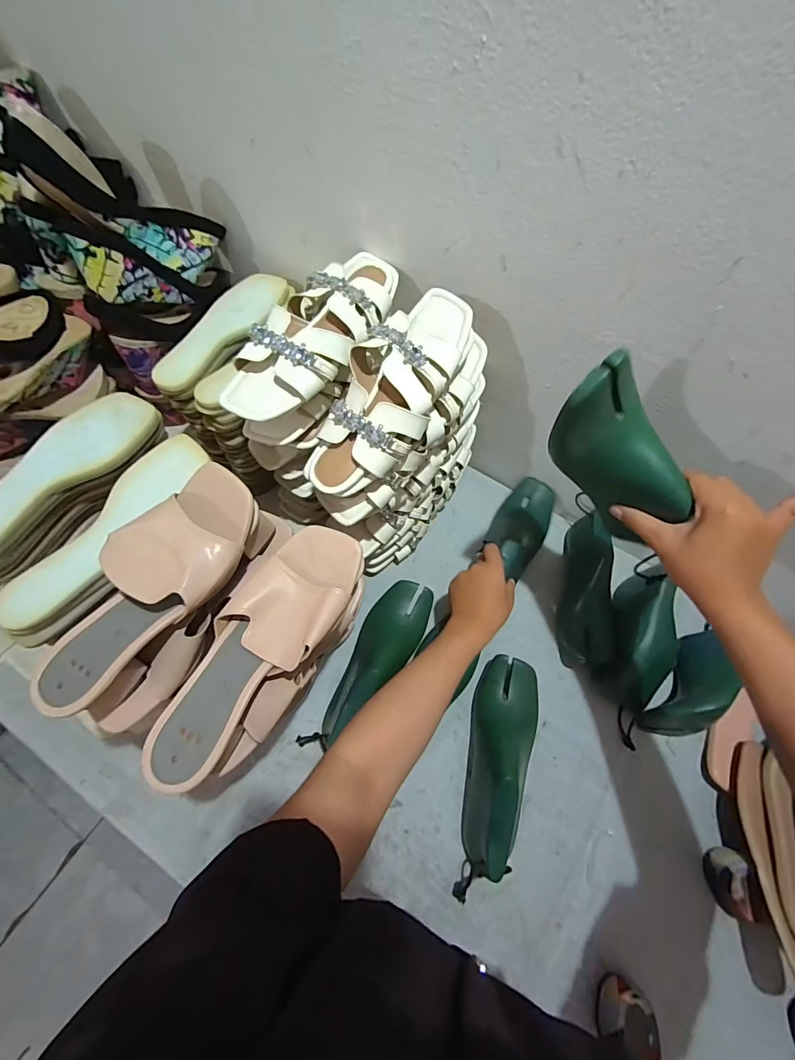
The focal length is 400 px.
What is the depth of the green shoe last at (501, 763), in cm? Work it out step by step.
Endpoints: (510, 657), (487, 880)
Real size ≈ 26.9 cm
Size in pixels = sqrt((510 - 487)^2 + (880 - 657)^2) = 224 px
Distance from the camera = focal length * real size / size in pixels = 400 * 26.9 / 224 = 48.0 cm
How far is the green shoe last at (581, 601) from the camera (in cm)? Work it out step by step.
Endpoints: (593, 510), (592, 671)
Real size ≈ 23.5 cm
Size in pixels = sqrt((593 - 592)^2 + (671 - 510)^2) = 161 px
Distance from the camera = focal length * real size / size in pixels = 400 * 23.5 / 161 = 58.4 cm
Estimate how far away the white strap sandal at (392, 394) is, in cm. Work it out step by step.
Endpoints: (444, 290), (329, 495)
Real size ≈ 24.9 cm
Size in pixels = sqrt((444 - 329)^2 + (495 - 290)^2) = 235 px
Distance from the camera = focal length * real size / size in pixels = 400 * 24.9 / 235 = 42.4 cm
